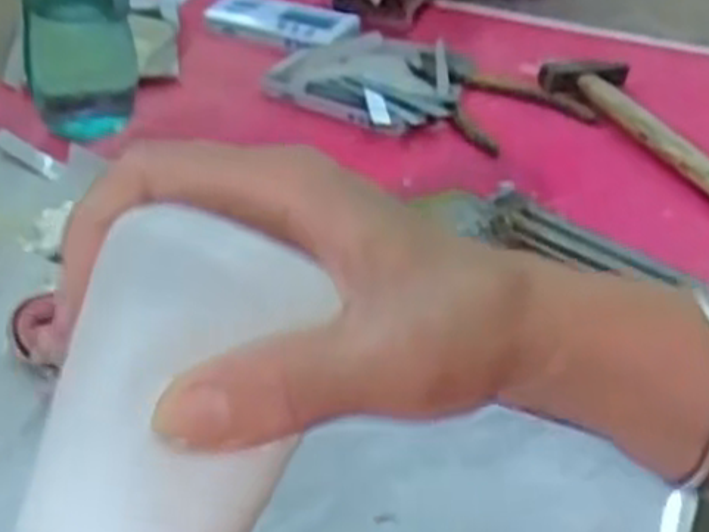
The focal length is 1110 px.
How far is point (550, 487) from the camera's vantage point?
1.657 ft

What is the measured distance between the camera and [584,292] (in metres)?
0.319

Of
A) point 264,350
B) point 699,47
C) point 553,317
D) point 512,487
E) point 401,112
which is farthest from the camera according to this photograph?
point 699,47

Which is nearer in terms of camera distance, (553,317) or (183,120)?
(553,317)

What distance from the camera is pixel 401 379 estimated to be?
26.6 cm

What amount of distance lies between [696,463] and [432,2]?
74.5 centimetres

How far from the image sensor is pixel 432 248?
11.33 inches

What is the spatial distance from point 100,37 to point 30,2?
5.5cm

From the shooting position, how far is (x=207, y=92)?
0.866m

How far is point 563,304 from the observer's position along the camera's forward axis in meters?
0.310

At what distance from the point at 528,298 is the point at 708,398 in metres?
0.064

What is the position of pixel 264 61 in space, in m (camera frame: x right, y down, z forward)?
(-0.074, -0.169, 0.908)

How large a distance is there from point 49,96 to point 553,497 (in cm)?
50.5

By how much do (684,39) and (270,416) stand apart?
0.806 m

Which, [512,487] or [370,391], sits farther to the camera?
[512,487]

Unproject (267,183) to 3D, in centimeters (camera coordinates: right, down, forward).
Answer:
(-2.3, -2.2, 28.8)

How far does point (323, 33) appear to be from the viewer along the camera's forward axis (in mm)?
924

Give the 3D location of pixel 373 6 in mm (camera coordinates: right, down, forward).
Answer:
(16, -224, 952)

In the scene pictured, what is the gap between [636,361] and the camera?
317mm

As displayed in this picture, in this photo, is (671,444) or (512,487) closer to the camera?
(671,444)

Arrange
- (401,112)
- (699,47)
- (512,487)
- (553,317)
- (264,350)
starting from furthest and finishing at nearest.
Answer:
(699,47) > (401,112) > (512,487) > (553,317) > (264,350)

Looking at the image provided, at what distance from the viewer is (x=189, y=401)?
0.252m
